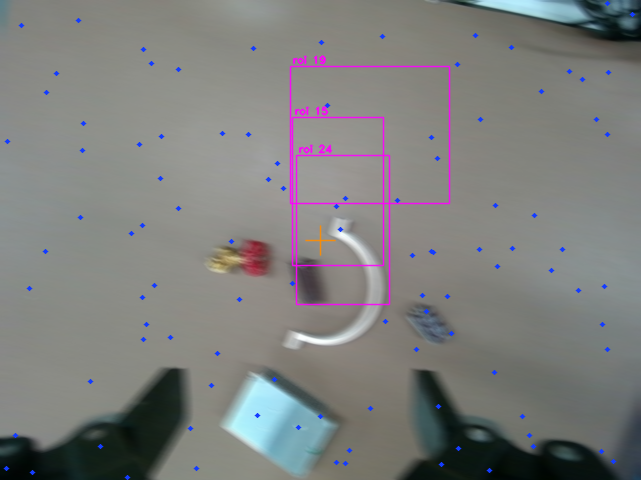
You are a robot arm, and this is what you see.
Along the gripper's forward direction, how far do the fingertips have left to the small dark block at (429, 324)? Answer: 13.5 in
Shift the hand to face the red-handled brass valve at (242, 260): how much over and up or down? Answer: 4.2 in to the left, 0.2 in up
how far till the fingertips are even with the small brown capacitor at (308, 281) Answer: 14.9 in
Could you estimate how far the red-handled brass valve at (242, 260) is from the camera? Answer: 21.9 in
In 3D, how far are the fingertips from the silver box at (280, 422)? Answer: 16.8 in
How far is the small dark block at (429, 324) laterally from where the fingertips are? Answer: 5.9 in to the right
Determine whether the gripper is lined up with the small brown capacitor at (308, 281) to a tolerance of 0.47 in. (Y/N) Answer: N
